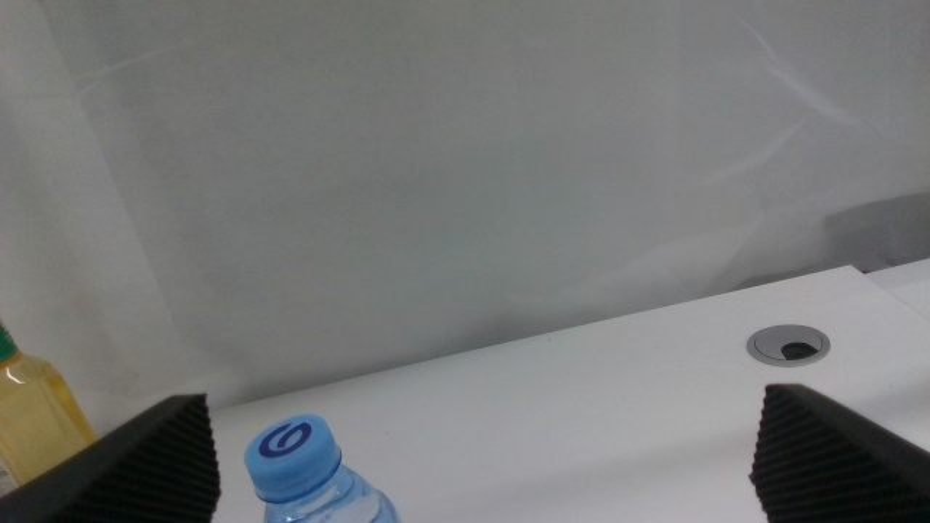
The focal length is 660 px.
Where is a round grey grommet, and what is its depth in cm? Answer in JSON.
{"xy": [786, 346], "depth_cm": 48.0}
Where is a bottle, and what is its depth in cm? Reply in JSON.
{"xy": [311, 491], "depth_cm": 22.5}
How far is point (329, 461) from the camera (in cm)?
22.9
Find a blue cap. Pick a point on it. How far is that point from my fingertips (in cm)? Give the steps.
Where the fingertips would meet: pixel (496, 442), depth ≈ 11.9 cm
Blue cap: pixel (292, 452), depth ≈ 22.6 cm
Ahead = object depth - fingertip depth = 22.6 - 11.9 = 10.7 cm
Right of the fingertips ≈ -6.3 cm
Down from the fingertips ≈ 3.2 cm
Straight-line distance = sqrt(ahead^2 + right^2 + down^2) = sqrt(10.7^2 + (-6.3)^2 + 3.2^2) = 12.8 cm
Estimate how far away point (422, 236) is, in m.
0.566
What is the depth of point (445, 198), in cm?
55.5
